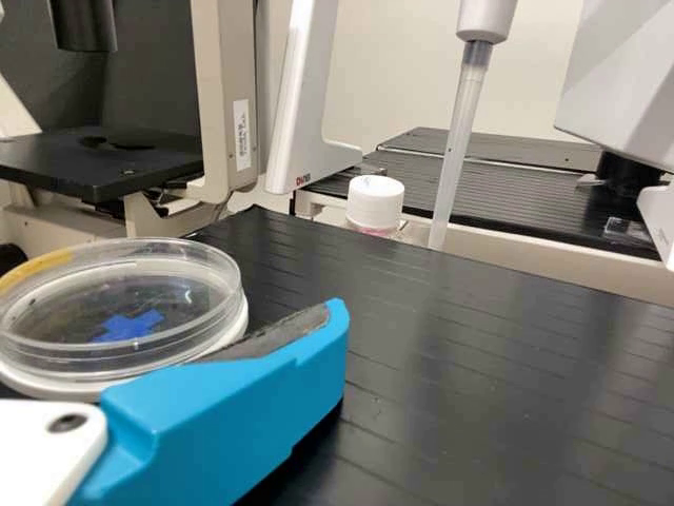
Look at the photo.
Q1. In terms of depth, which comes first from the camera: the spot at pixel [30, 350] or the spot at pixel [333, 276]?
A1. spot at pixel [30, 350]

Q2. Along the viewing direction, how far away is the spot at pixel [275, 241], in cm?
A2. 31.1

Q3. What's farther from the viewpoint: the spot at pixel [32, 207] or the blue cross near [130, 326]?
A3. spot at pixel [32, 207]

